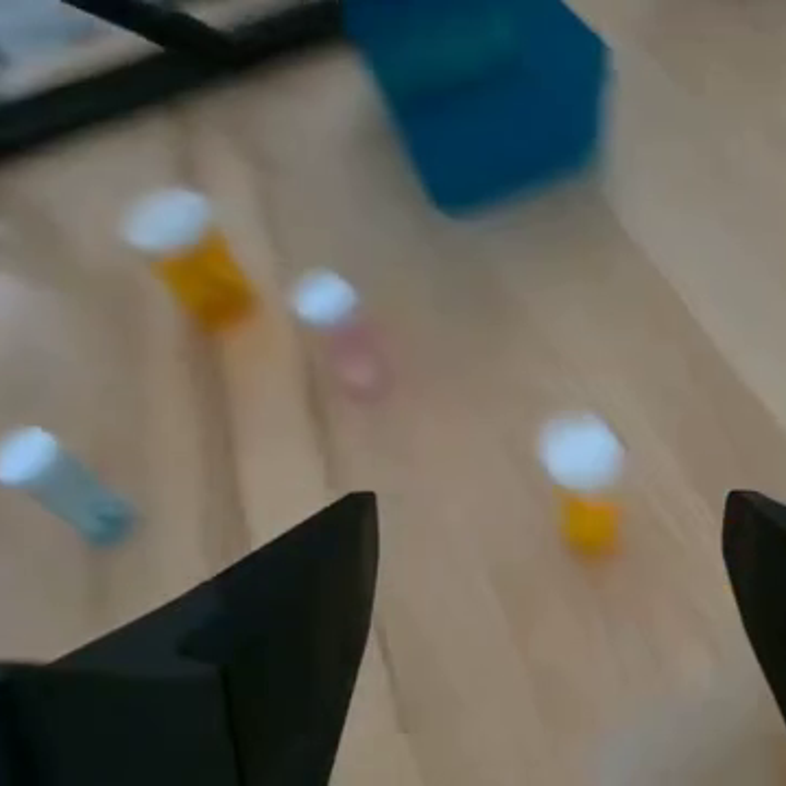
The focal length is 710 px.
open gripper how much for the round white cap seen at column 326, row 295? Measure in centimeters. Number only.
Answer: 2.9
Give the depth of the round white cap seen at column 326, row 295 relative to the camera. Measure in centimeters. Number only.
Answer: 31.5
